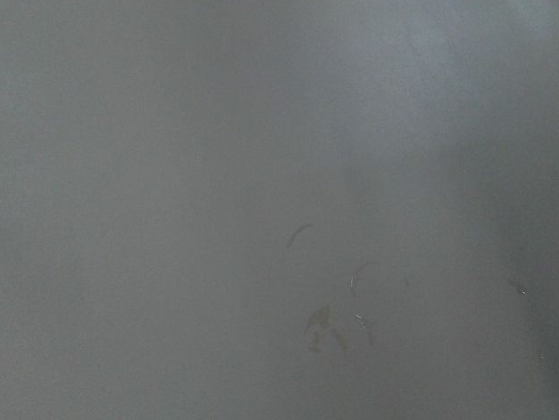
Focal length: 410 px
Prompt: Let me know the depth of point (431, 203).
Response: Depth: 397 mm.

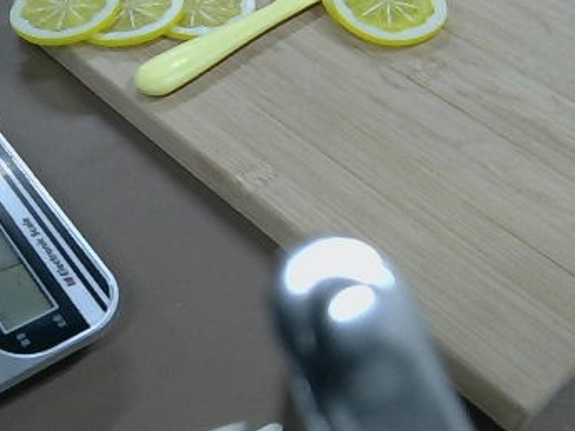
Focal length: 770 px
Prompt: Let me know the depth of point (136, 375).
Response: Depth: 280 mm.

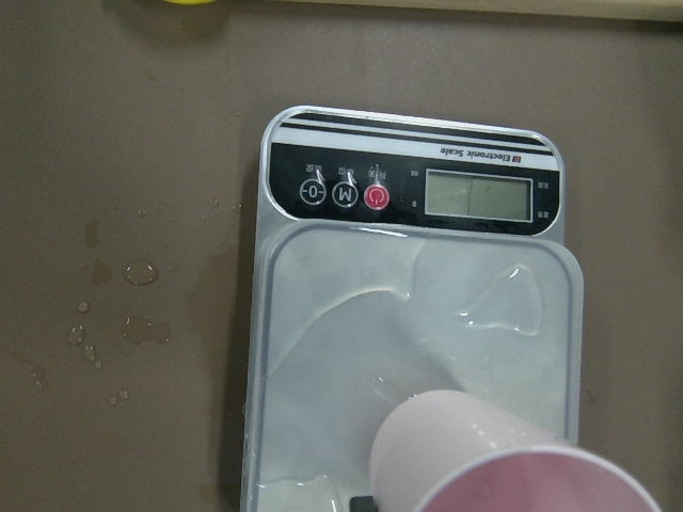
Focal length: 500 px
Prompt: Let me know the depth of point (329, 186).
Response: Depth: 221 mm.

